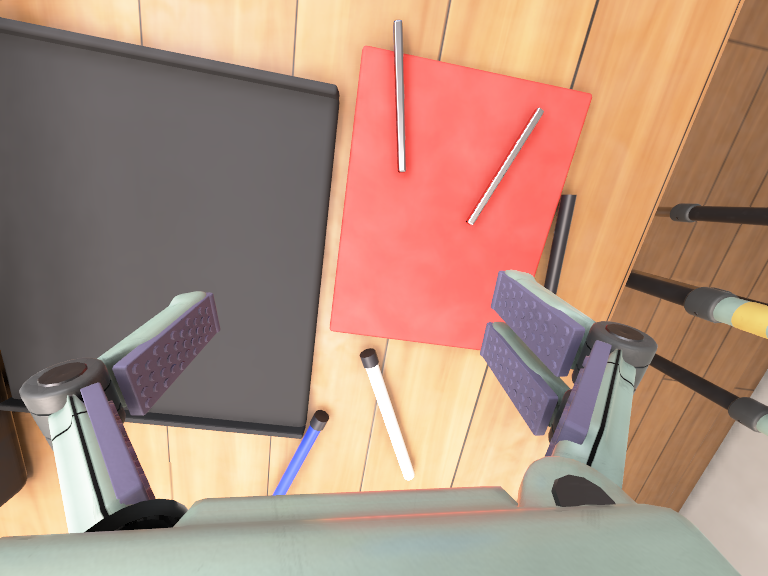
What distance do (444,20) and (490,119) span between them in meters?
0.093

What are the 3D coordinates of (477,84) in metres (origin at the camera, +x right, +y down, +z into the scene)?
(0.086, -0.187, 0.265)

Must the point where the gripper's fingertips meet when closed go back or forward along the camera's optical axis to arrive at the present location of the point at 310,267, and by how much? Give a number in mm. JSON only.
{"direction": "forward", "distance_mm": 173}

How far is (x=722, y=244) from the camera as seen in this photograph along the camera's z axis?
43.48 inches

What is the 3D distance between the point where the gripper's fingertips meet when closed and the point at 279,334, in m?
0.224

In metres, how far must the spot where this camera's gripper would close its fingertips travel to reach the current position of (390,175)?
0.198

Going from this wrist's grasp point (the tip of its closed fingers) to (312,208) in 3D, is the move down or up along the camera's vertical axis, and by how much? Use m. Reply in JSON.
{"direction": "up", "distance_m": 0.090}

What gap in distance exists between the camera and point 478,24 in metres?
0.258

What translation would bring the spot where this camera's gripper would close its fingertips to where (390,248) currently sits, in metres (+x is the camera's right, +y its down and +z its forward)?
(0.018, -0.053, 0.176)

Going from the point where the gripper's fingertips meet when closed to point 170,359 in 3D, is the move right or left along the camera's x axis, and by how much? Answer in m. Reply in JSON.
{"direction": "left", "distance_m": 0.058}

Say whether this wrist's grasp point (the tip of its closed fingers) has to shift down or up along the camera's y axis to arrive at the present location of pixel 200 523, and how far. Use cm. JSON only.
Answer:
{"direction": "down", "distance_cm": 1.8}

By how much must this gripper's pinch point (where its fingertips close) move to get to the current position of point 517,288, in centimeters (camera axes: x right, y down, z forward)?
(6.3, -1.1, -1.8)

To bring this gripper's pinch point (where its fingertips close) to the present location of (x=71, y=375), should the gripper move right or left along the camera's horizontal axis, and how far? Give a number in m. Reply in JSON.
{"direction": "left", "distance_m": 0.066}

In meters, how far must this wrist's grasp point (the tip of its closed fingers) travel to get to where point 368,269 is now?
0.185

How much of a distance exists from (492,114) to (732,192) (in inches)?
55.49

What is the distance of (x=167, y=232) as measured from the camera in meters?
0.286

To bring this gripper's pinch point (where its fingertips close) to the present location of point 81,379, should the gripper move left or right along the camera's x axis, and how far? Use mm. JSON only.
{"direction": "left", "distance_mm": 63}

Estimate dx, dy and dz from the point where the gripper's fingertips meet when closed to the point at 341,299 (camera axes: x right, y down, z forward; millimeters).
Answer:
(-36, 2, 191)

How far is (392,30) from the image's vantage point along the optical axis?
10.10 inches

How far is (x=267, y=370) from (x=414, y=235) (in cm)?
22.8
